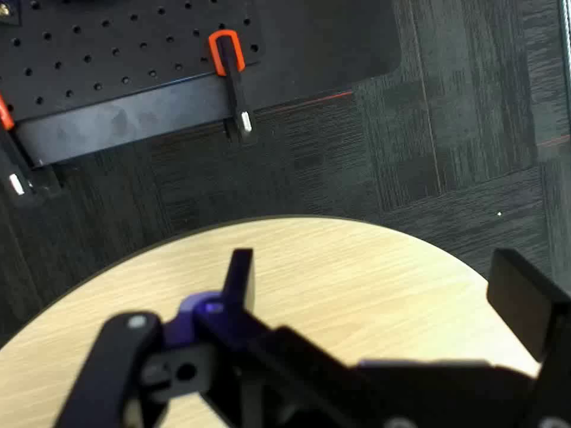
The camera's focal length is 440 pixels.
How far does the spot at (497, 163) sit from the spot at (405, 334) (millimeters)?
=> around 1156 millimeters
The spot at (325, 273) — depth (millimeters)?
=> around 551 millimeters
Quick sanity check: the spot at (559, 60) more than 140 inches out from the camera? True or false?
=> false
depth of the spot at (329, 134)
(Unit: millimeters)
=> around 1361 millimeters
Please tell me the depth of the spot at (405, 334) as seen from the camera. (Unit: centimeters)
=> around 59.8 centimeters
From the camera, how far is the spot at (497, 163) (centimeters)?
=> around 153.5 centimeters
